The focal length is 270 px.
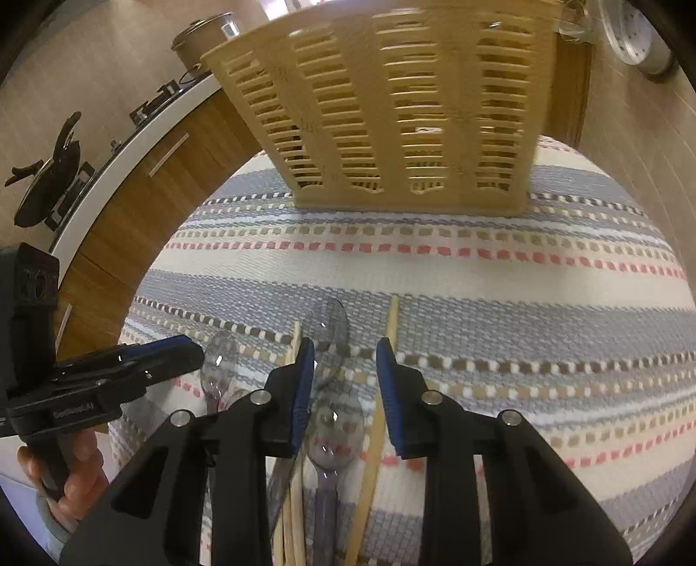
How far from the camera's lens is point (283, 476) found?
0.397 feet

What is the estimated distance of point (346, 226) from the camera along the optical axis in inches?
7.54

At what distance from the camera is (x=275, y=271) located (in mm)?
192

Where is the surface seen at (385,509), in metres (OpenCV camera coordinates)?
(0.020, 0.118, 0.103)

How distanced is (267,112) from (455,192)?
12.8 cm

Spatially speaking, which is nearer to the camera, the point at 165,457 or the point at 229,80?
the point at 165,457

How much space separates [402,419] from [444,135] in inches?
5.26

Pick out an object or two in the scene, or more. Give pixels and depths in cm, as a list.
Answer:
- chopstick (376, 437): 12.3 cm
- tan slotted utensil basket (391, 100): 10.9 cm

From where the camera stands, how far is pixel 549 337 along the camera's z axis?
117 mm

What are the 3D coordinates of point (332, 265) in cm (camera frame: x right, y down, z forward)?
(-0.9, -1.2, 17.9)

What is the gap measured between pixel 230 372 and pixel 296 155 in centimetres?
15.4

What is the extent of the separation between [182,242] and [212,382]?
0.541ft

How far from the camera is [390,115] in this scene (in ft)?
0.386

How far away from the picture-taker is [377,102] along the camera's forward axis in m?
0.112

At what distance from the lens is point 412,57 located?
0.274 feet

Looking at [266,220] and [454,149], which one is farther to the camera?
[266,220]

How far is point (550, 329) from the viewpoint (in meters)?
0.119
